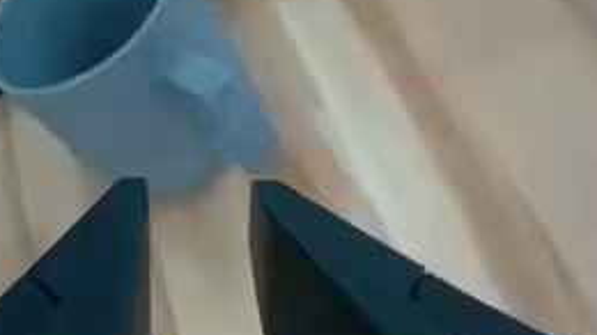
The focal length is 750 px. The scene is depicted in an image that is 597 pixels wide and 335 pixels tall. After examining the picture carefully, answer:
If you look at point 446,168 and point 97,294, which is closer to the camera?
point 97,294

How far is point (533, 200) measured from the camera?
26.9cm

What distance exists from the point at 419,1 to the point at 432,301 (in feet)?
0.88

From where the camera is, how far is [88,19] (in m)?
0.29

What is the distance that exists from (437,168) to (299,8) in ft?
0.36

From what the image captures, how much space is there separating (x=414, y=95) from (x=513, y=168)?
1.92 inches

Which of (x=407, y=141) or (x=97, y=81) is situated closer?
(x=97, y=81)

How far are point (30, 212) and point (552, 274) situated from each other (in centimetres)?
22.1

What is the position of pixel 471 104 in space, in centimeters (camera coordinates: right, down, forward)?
(6.2, -2.4, 29.5)

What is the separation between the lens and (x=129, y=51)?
240mm

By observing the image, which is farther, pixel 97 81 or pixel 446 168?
pixel 446 168

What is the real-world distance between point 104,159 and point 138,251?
21.1cm

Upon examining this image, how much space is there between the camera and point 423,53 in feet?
1.03

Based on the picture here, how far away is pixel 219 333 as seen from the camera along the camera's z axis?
28.0 cm

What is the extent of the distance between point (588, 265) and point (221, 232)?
127 millimetres

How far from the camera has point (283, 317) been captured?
0.10m

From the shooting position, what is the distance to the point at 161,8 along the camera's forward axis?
0.24m

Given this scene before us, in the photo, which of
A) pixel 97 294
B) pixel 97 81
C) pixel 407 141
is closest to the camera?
pixel 97 294

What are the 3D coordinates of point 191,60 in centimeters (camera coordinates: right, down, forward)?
(-3.7, -3.7, 25.5)

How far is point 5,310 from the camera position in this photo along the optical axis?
0.06 meters

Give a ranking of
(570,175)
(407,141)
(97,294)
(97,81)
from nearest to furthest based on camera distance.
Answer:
1. (97,294)
2. (97,81)
3. (570,175)
4. (407,141)

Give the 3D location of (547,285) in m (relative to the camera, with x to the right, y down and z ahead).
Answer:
(0.074, 0.035, 0.253)

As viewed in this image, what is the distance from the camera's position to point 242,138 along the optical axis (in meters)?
0.29
